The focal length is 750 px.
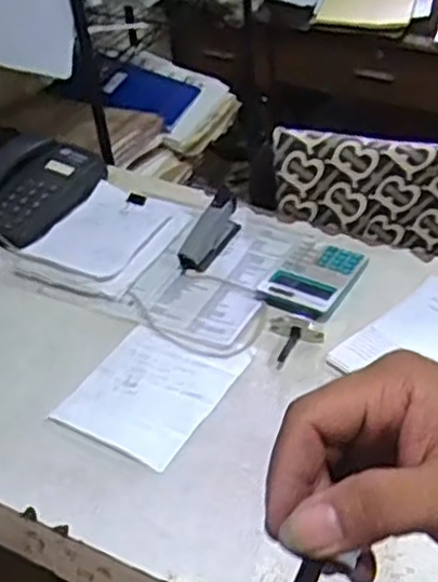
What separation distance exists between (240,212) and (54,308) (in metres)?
0.305

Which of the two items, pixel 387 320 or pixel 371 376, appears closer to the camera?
pixel 371 376

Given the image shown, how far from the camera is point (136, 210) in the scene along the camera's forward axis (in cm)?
117.9

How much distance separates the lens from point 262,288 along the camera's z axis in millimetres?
1013

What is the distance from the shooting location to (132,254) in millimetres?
1132

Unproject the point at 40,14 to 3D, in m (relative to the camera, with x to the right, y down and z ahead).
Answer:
(-0.269, -0.420, 1.227)

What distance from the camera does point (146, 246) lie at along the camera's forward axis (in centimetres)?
113.2

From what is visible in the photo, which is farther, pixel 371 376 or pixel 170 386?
pixel 170 386

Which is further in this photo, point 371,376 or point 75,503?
point 75,503

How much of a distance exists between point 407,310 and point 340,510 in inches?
28.26

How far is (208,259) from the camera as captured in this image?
1.072 m

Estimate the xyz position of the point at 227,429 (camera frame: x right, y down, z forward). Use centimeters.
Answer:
(1.0, 15.8, 84.8)

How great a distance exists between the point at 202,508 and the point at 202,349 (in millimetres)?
230

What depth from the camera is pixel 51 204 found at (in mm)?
1181

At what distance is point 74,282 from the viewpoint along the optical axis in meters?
1.058

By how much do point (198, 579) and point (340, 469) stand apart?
476 mm

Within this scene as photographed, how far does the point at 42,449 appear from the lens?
2.817 feet

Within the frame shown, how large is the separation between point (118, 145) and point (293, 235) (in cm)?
55.8

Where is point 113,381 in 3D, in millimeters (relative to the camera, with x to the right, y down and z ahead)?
(-128, 112, 927)

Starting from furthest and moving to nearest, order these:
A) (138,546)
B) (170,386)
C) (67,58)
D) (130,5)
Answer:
(130,5), (67,58), (170,386), (138,546)

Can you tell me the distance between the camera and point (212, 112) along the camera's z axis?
1649 millimetres

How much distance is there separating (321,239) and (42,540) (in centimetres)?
55.1

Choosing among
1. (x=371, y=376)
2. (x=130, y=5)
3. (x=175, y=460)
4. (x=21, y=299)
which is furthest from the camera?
(x=130, y=5)
